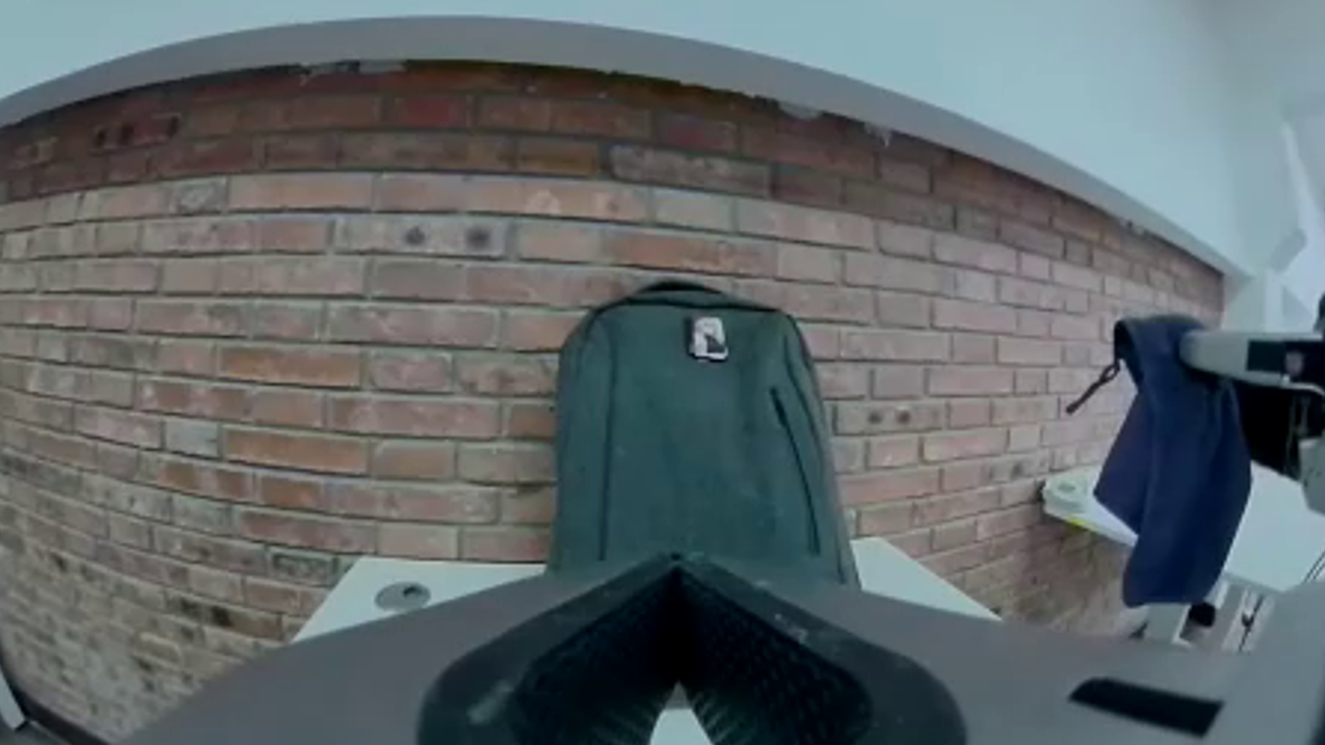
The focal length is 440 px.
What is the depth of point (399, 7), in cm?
37.7
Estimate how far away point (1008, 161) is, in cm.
63.4
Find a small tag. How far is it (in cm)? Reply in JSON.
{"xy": [705, 327], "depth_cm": 50.9}
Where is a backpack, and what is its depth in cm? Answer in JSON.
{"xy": [693, 422], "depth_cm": 40.8}
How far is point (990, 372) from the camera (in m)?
0.717
